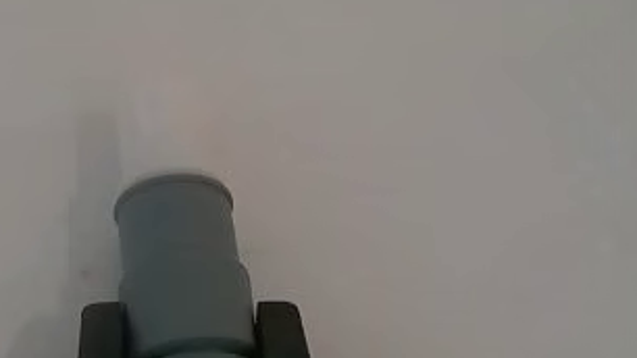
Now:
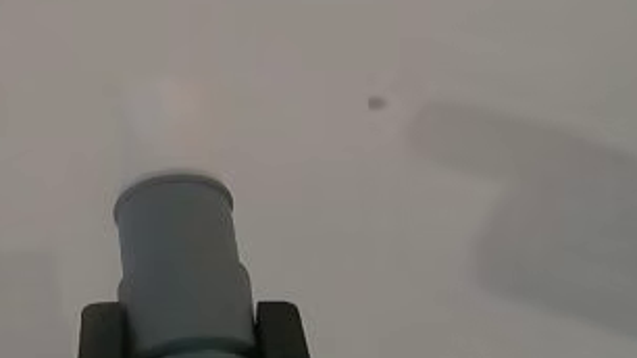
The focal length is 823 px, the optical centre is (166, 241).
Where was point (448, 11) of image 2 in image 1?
out of view
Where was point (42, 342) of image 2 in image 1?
[117, 146]
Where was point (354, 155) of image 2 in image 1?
[529, 27]
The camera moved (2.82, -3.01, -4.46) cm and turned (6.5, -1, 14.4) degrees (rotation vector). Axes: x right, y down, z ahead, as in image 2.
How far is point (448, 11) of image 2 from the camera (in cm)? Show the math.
In image 1: out of view, so can't triangulate
Depth by eye ≈ 33.0 cm
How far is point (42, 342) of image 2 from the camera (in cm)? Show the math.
In image 1: (117, 146)
Lens distortion: small
With the camera's turn undone = (117, 146) rotated by (-6.5, 1, -14.4) degrees = (121, 252)
Disparity in y = 252 - 342 = -90 px
Pixels from centre = 252 - 241 = 11 px
Depth = (focal length × move down - pixels from centre × move ahead) / disparity = (823 × (-3.01) - 11 × (-4.46)) / (-90) = (-2477.23 - (-49.06)) / (-90) = -2428.17 / (-90) = 27.0 cm
